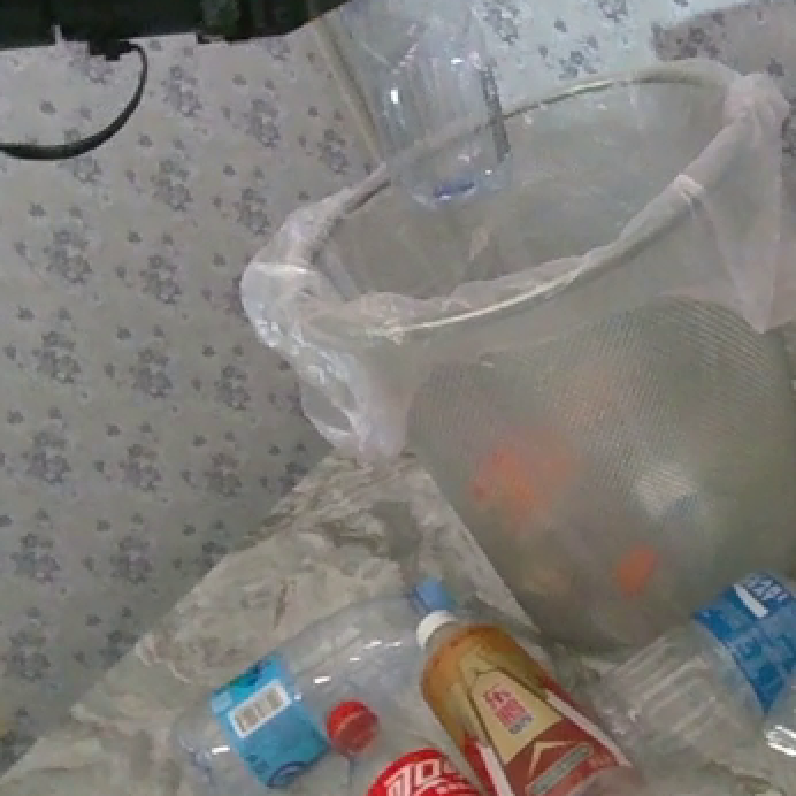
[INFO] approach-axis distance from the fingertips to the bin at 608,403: 30.0 cm
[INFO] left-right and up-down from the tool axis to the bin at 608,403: 8.6 cm right; 13.8 cm down
